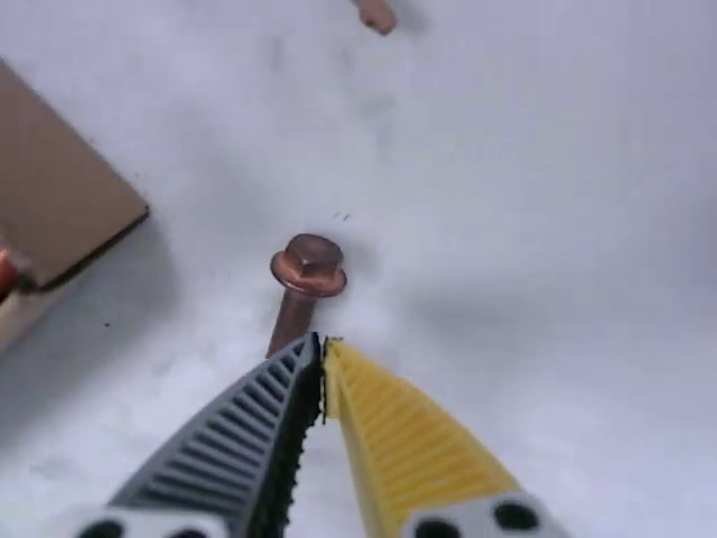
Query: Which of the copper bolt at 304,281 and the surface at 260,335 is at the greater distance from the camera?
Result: the surface at 260,335
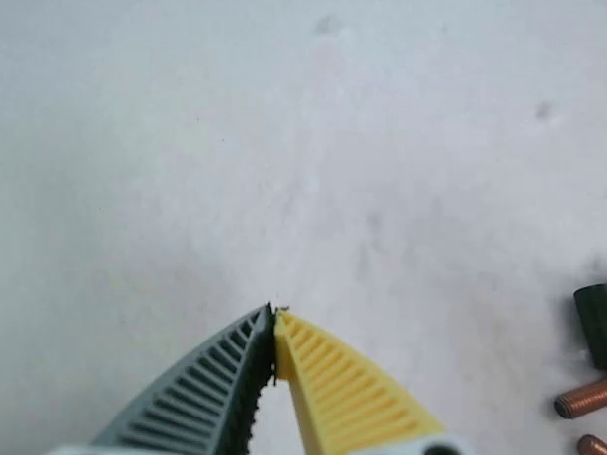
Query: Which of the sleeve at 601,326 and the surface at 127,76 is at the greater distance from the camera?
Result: the surface at 127,76
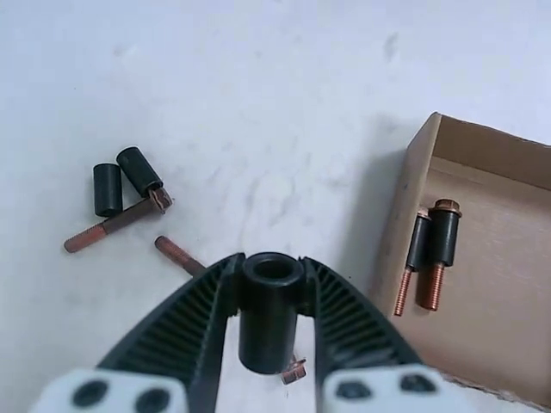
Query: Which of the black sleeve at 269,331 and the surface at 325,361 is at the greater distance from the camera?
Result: the black sleeve at 269,331
